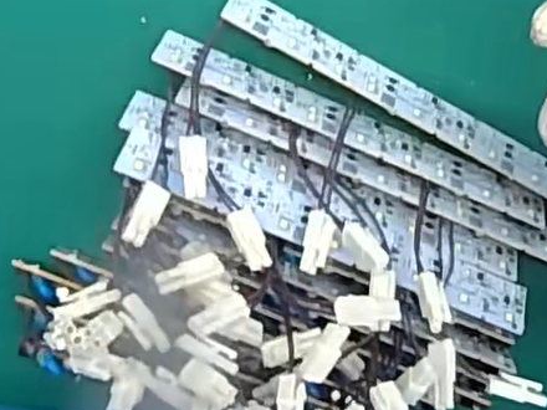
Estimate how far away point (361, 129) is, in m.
0.36
